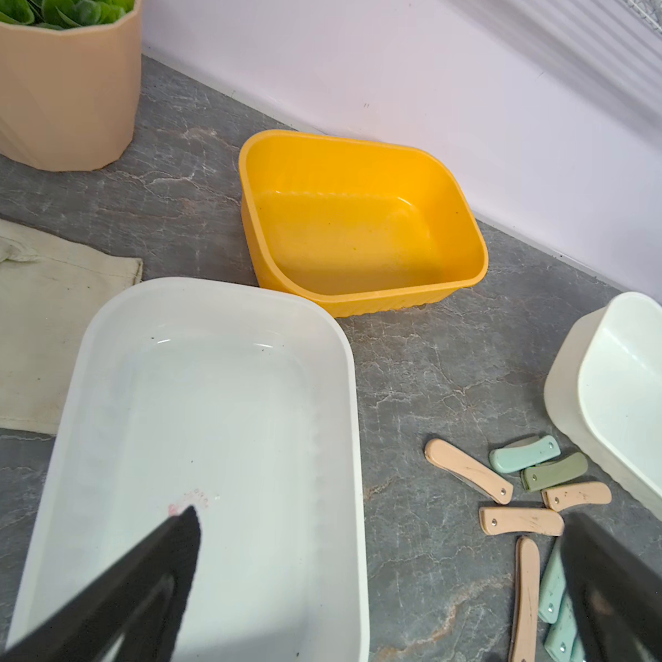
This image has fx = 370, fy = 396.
Question: Where does the yellow plastic box at [358, 219] sit laterally compared with the fingertips, in cm? Use signs: + is right.
Answer: -1.0

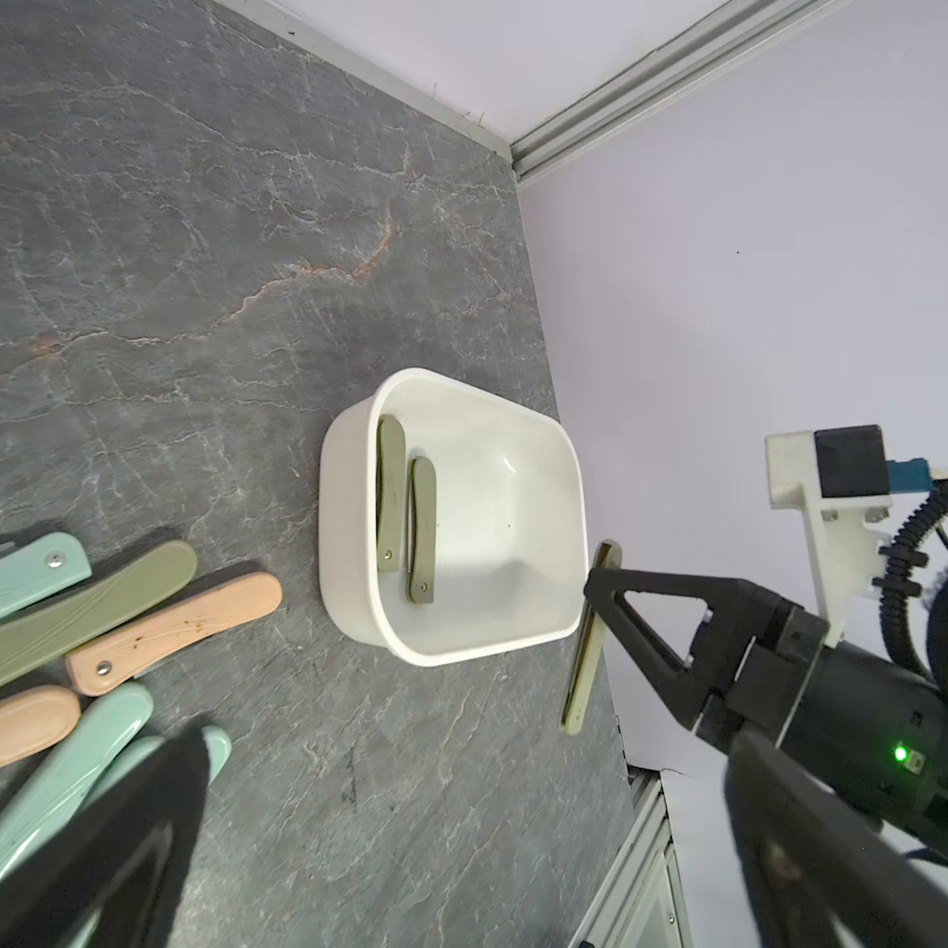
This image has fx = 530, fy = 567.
Question: Where does the white storage box at [509, 570] sit laterally compared with the fingertips, in cm? Use signs: + is right.
Answer: +5.4

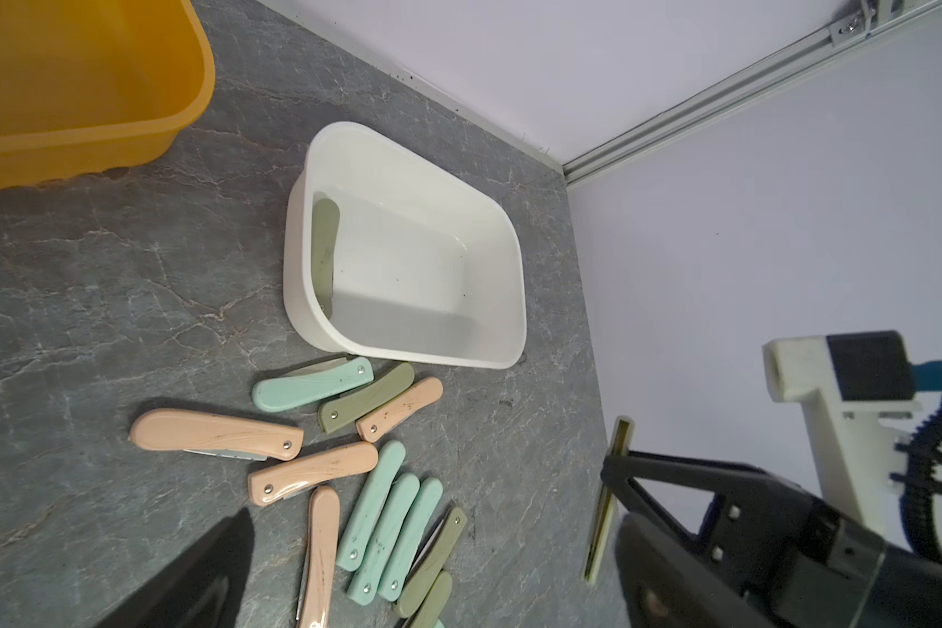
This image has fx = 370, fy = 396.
Question: Where does the yellow bin at [36, 91] sit laterally compared with the fingertips, in cm? Use signs: + is right.
Answer: -21.6

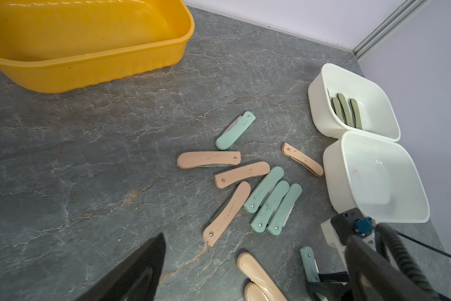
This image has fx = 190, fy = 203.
Question: Where does the yellow box at [70, 35] sit laterally compared with the fingertips, in cm? Use signs: + is right.
Answer: -26.3

